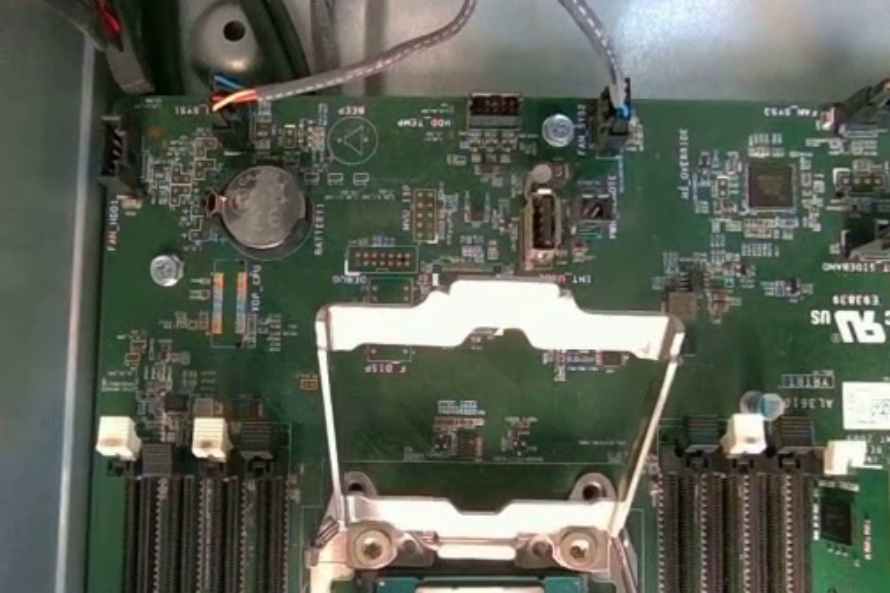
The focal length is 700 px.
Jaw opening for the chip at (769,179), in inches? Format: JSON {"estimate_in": 0.4}
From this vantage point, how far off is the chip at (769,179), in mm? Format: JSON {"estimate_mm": 169}
